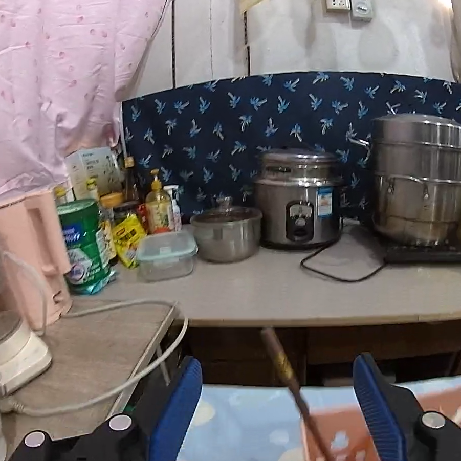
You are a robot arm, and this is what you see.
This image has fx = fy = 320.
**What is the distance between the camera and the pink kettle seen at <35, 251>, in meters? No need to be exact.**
0.44 meters

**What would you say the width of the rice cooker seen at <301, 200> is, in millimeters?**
226 millimeters

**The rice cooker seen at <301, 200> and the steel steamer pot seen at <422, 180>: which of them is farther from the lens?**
The rice cooker

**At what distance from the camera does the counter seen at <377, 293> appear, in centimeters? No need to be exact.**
63 centimeters

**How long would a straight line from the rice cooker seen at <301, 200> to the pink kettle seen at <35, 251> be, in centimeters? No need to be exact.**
62 centimeters

